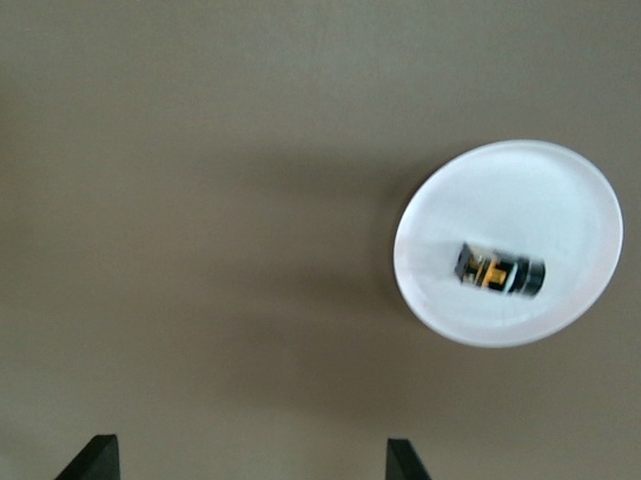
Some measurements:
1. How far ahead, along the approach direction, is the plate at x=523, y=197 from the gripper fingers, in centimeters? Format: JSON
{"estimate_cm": 23}
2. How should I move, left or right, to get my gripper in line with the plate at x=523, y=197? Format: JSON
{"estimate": "right"}
